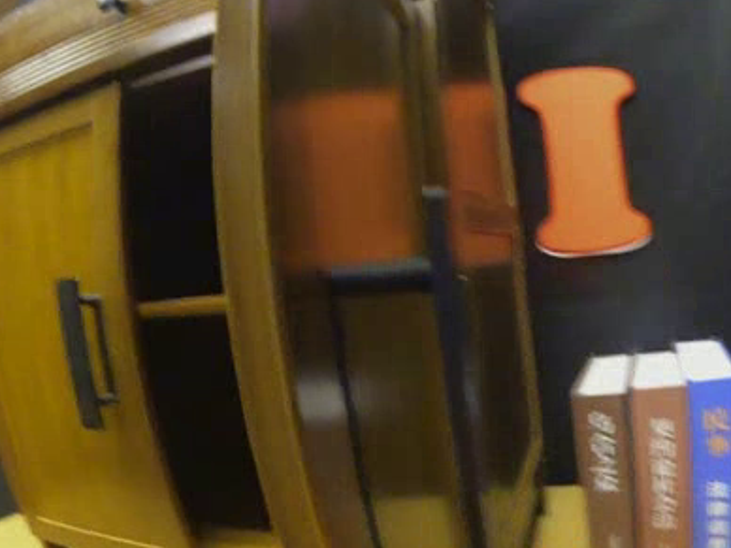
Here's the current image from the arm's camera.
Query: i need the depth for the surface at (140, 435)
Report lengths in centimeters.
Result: 52.5
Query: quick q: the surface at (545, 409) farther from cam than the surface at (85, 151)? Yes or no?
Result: Yes.
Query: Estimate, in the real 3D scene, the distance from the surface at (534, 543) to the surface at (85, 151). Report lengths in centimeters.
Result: 69.6
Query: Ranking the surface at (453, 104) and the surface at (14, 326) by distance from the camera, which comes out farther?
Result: surface at (14, 326)
